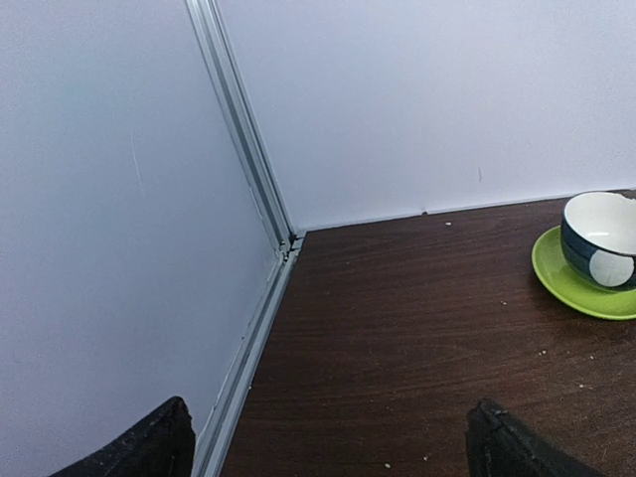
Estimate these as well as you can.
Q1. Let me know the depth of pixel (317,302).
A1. 36.0 cm

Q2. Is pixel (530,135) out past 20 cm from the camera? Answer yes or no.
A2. Yes

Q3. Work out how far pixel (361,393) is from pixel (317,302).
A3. 13.0 cm

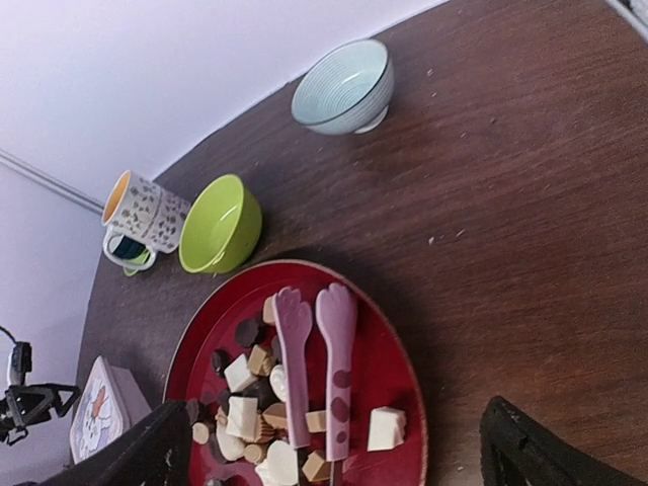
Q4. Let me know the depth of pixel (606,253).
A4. 16.6 cm

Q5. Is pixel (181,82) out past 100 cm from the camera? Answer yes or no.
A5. No

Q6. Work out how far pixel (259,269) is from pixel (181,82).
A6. 40.0 cm

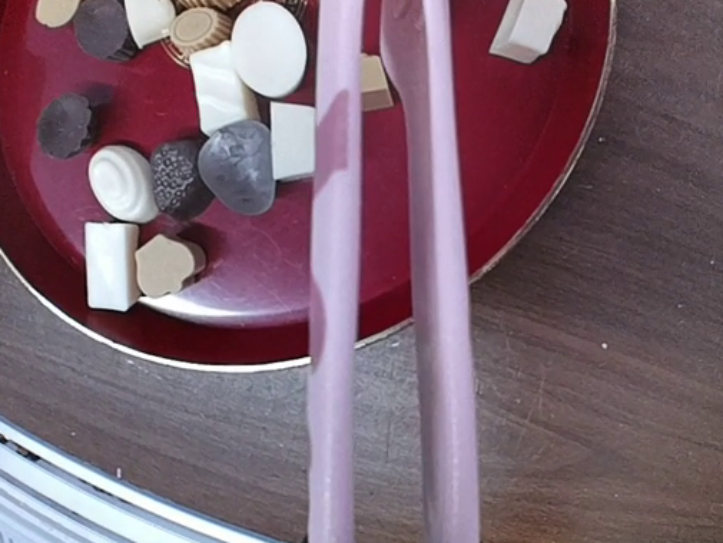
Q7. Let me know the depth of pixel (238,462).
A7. 21.3 cm

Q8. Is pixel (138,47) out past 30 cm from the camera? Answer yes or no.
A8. No

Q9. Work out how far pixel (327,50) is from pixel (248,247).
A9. 13.1 cm

